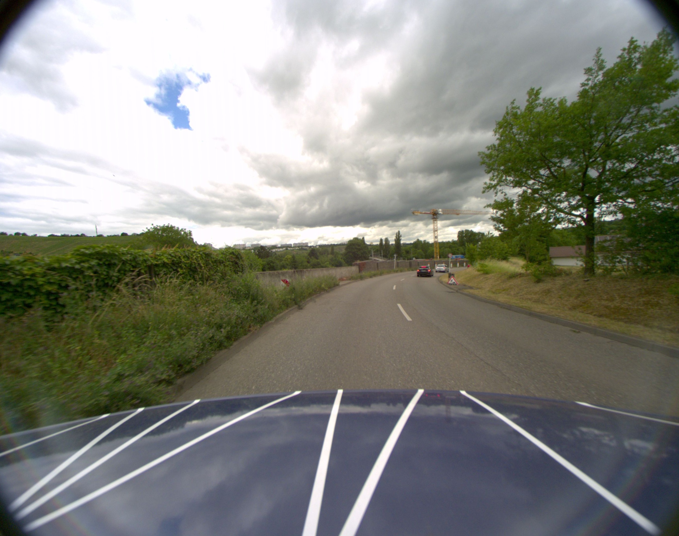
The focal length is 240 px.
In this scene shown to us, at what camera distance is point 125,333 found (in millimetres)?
2919

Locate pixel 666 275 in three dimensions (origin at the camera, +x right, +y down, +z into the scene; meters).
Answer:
(9.34, 0.13, 6.84)

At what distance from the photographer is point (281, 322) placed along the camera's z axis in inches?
264

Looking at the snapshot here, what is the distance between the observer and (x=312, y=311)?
29.8ft

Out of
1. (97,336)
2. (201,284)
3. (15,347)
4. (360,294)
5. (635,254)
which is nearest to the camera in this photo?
(15,347)

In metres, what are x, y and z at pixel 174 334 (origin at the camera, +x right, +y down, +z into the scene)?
(-2.38, 0.91, 3.41)

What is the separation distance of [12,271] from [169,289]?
6.48 ft

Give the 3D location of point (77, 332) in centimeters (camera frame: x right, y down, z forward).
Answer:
(-321, 75, 291)

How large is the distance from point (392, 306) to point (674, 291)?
7.72 metres

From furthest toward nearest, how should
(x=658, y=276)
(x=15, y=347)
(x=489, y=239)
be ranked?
1. (x=489, y=239)
2. (x=658, y=276)
3. (x=15, y=347)

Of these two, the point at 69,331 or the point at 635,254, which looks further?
the point at 635,254

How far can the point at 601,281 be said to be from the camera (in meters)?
8.38

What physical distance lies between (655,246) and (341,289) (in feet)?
43.2

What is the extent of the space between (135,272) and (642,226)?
1203 cm

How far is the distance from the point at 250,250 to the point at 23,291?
64.2m

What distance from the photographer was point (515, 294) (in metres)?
11.2

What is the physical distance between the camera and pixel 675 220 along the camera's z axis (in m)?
6.17

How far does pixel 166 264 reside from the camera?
4.61 m

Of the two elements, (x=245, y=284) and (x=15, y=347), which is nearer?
(x=15, y=347)

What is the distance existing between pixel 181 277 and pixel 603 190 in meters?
14.0

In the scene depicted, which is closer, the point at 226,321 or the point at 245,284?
the point at 226,321

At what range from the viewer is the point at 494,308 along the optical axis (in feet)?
30.4

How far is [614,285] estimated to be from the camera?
7.75 m
